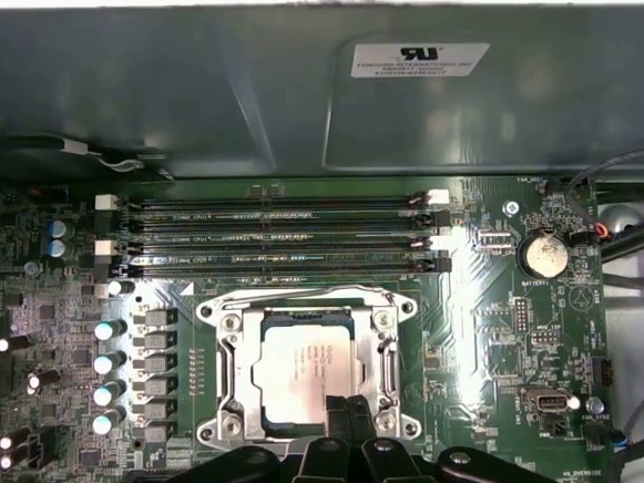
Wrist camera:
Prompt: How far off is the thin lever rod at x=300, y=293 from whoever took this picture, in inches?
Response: The camera sees the thin lever rod at x=300, y=293 at a depth of 8.0 inches.

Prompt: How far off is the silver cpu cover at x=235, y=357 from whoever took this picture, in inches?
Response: The camera sees the silver cpu cover at x=235, y=357 at a depth of 7.8 inches.

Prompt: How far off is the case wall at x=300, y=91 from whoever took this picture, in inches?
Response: The camera sees the case wall at x=300, y=91 at a depth of 4.7 inches.

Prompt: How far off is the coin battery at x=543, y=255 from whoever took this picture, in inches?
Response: The camera sees the coin battery at x=543, y=255 at a depth of 8.1 inches.

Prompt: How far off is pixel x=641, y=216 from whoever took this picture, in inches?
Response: The camera sees pixel x=641, y=216 at a depth of 9.0 inches.

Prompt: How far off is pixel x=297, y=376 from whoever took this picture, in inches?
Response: The camera sees pixel x=297, y=376 at a depth of 7.7 inches.

